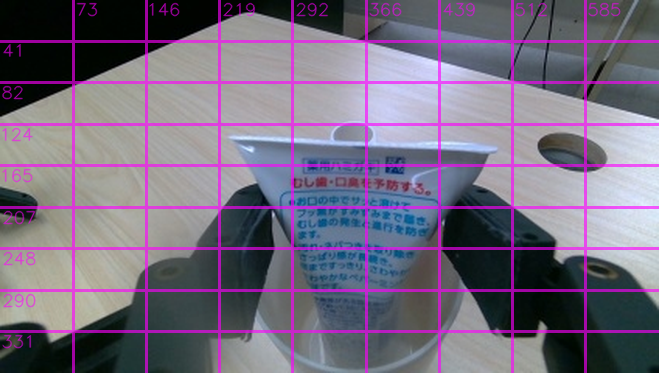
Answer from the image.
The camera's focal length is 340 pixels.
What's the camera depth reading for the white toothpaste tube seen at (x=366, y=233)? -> Roughly 77 mm
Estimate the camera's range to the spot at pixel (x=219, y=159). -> Roughly 321 mm
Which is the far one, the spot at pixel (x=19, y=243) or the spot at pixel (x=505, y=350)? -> The spot at pixel (x=19, y=243)
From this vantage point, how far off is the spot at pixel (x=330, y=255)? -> Roughly 80 mm
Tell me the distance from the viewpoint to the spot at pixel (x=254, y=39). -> Roughly 516 mm
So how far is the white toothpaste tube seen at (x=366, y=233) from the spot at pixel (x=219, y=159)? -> Roughly 272 mm
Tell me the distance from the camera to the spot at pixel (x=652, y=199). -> Roughly 240 mm
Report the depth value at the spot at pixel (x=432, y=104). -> Roughly 347 mm
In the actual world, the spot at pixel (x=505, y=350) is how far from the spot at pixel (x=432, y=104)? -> Roughly 239 mm
